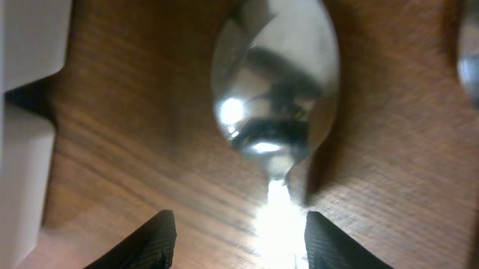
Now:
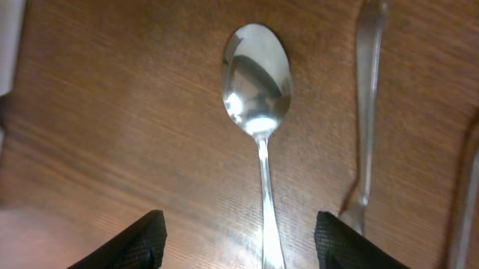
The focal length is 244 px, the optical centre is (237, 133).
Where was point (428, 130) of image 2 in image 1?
out of view
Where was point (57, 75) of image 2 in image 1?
[131, 39]
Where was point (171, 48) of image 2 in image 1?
out of view
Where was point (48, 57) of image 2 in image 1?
[118, 9]
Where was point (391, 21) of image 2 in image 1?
out of view
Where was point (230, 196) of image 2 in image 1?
[405, 240]
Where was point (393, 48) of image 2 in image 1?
out of view
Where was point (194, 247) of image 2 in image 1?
out of view
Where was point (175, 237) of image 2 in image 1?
out of view
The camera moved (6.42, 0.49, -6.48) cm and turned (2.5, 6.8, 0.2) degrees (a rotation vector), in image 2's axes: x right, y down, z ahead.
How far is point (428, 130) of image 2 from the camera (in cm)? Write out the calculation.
In image 1: out of view, so can't triangulate
Depth ~ 15.4 cm
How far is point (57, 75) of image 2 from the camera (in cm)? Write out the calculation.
In image 1: (131, 39)
Lens distortion: small
Corrected for the turn = (131, 39) rotated by (-2.5, -6.8, -0.2) degrees = (96, 46)
Shift in x = 96 - 57 = 39 px
Pixels from centre = 96 - 237 = -141 px
Depth = (focal length * move right - pixels from centre * move ahead) / shift = (244 * 6.42 - (-141) * (-6.48)) / 39 = (1566.48 - 913.68) / 39 = 652.8 / 39 = 16.7 cm
